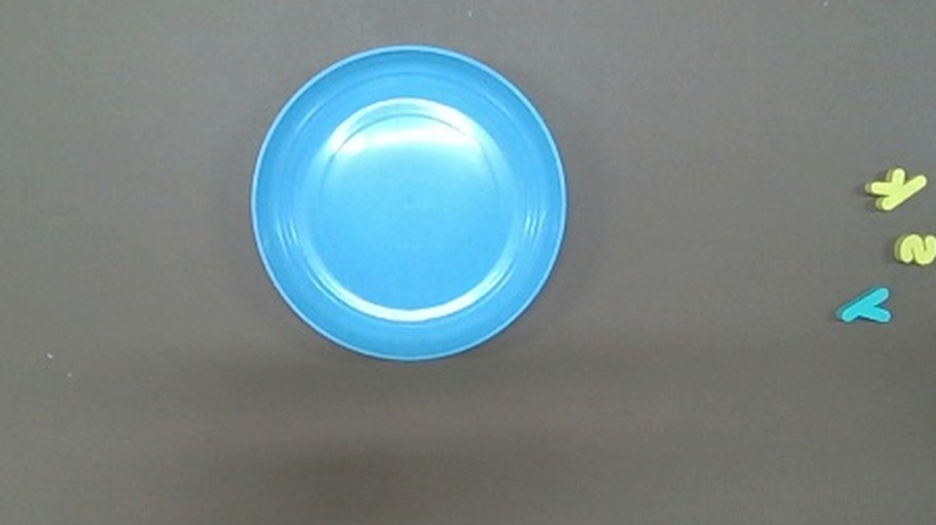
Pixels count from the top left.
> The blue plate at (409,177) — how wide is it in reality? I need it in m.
0.198 metres
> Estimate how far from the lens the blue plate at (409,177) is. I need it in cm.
52.0 centimetres
